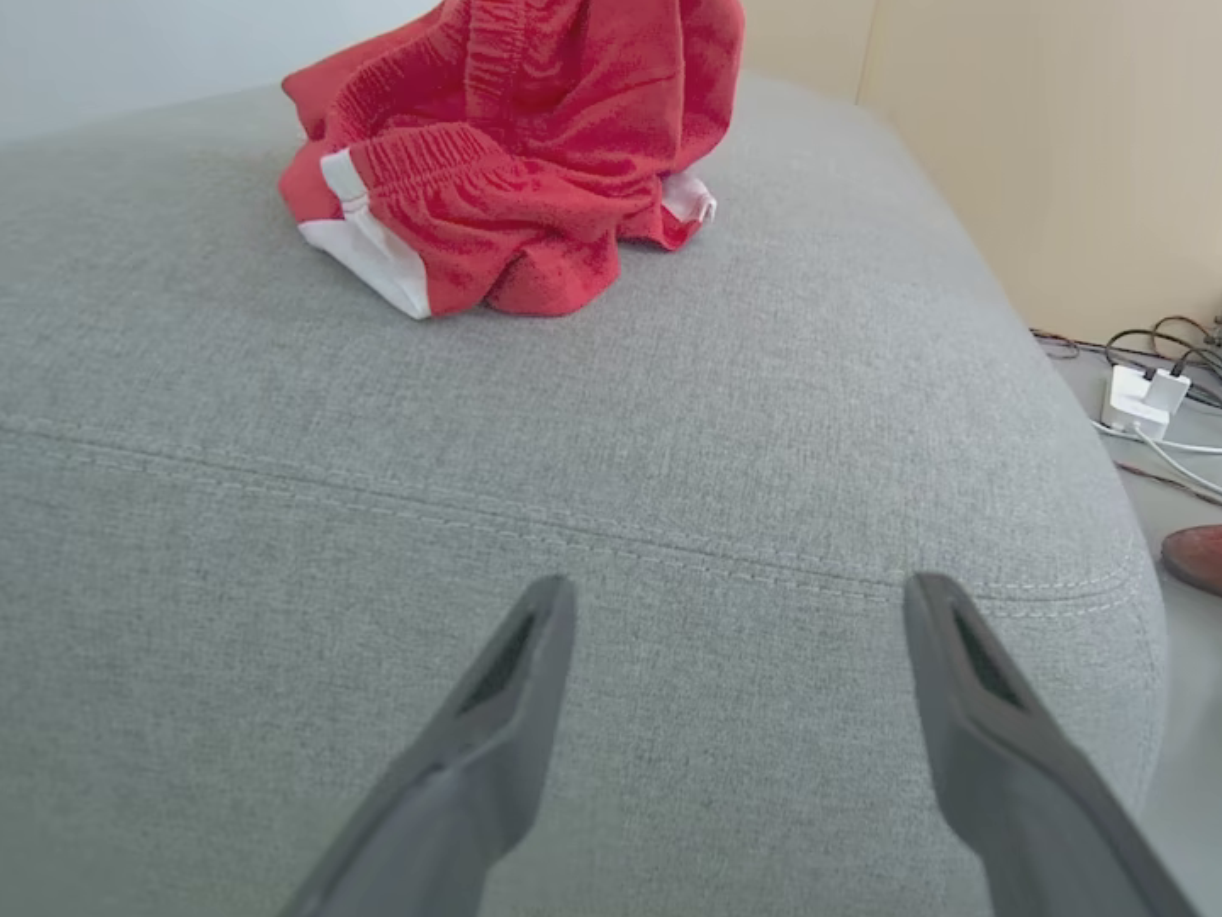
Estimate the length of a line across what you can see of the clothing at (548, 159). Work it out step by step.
Actual span ≈ 10.2 cm
Edge pixels: (443, 1), (617, 261)
Span in the image = √((617 − 443)² + (261 − 1)²) = 313 px
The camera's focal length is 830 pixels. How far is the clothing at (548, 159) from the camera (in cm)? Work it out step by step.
Distance from the camera = focal length × actual span ÷ span in the image = 830 × 10.2 ÷ 313 = 27.0 cm
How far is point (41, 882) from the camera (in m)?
0.244
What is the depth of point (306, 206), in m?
0.262
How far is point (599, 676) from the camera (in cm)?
22.0
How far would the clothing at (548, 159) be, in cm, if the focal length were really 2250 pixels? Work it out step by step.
Distance from the camera = focal length × actual span ÷ span in the image = 2250 × 10.2 ÷ 313 = 73.3 cm
